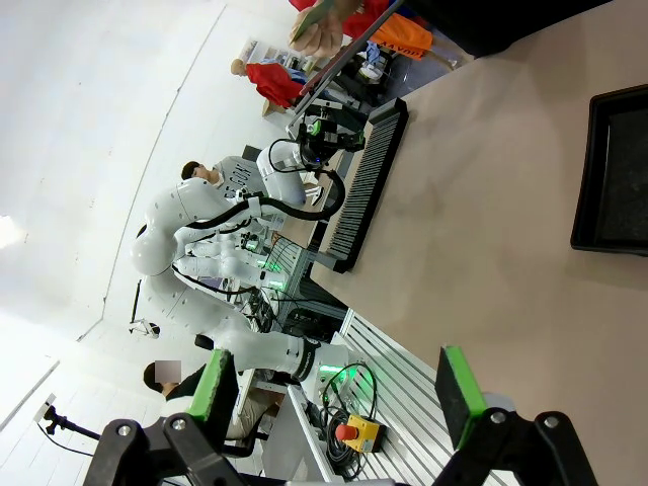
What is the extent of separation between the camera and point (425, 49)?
2.326 metres

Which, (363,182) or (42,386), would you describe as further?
(42,386)

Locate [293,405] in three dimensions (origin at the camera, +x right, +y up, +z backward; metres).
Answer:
(-0.113, -0.541, -1.189)

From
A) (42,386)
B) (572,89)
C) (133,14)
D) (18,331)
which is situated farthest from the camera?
(133,14)

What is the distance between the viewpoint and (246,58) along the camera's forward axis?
4.586 metres

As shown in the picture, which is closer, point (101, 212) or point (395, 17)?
point (395, 17)

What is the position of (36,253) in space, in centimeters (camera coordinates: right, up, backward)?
(-416.0, -4.7, -408.9)

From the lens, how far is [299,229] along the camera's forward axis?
2323mm

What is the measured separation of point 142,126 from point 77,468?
13.637 feet

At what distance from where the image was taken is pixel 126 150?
4318mm

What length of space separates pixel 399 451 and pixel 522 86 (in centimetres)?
74.9

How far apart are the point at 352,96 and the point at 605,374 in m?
4.489

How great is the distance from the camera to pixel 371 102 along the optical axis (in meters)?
4.284

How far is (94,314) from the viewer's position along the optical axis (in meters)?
4.588

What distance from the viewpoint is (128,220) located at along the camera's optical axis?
4483mm

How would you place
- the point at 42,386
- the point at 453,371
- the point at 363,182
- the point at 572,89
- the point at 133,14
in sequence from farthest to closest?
1. the point at 133,14
2. the point at 42,386
3. the point at 363,182
4. the point at 572,89
5. the point at 453,371

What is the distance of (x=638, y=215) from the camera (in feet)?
0.847

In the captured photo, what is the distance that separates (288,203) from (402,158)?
31.7 cm

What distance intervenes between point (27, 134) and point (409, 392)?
222.38 inches

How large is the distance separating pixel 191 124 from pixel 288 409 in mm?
4381

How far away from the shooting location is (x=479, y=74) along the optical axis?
2.055 feet

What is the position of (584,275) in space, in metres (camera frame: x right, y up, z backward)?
(0.271, -0.027, -0.313)

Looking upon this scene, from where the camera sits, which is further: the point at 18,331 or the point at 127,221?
the point at 127,221
